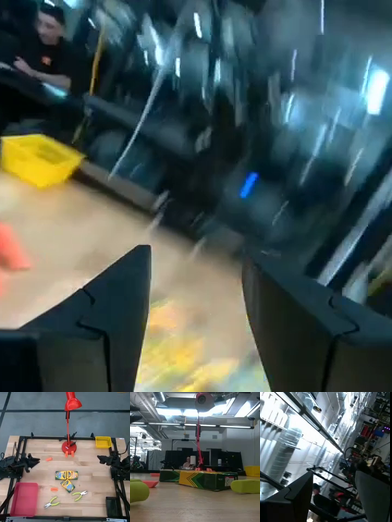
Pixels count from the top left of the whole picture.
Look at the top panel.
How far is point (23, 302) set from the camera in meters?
0.357

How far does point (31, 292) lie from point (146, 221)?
0.405 metres

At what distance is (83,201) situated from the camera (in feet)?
2.285

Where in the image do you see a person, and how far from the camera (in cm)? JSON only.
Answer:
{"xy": [46, 49], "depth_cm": 248.0}

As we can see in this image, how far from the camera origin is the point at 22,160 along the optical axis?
0.617 m

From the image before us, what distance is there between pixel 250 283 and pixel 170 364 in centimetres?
30.0

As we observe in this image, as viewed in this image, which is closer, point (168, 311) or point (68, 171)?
point (168, 311)

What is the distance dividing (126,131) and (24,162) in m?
0.558

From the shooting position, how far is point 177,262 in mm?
664

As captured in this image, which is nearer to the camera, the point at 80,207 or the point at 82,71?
the point at 80,207

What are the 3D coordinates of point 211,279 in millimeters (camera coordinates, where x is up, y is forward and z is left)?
(-159, 678, -29)

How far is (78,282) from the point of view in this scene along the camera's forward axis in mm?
442

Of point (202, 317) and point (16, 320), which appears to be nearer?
point (16, 320)

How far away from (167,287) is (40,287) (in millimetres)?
214

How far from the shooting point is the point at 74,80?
8.074ft

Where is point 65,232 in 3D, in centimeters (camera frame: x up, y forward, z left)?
(-5.8, 54.2, 20.7)

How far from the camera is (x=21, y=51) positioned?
2.270 meters

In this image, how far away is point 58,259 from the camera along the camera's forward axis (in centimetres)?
46.2
